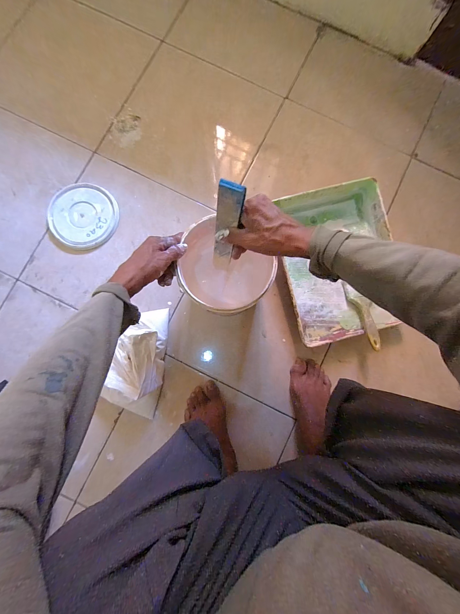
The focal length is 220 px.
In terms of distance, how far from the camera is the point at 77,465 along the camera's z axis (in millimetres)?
540

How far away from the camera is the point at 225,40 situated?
669 mm

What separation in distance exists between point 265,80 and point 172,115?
0.302 metres

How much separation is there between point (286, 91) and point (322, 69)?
138 millimetres

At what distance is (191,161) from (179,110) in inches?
5.74

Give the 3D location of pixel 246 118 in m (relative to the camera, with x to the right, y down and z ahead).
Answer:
(0.048, -0.537, 0.639)

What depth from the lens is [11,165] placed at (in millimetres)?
605

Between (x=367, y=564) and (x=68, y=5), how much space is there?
4.571 ft

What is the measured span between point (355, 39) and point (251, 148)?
1.659 feet

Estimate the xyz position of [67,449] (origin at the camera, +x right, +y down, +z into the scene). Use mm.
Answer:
(-150, 131, 207)

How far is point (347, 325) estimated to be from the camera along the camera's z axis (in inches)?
21.49

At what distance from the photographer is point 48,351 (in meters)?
0.218

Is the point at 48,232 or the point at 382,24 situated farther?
the point at 382,24

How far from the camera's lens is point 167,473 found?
31.8cm

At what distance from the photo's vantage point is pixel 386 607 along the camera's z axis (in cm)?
16.4

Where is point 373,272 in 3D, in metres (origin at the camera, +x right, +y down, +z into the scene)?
(0.158, -0.038, 0.247)

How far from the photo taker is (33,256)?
0.581 meters

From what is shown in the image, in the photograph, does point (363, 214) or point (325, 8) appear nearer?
point (363, 214)

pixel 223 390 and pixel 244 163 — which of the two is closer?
pixel 223 390

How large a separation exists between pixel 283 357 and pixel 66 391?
0.459 m

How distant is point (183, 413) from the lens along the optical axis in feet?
1.821
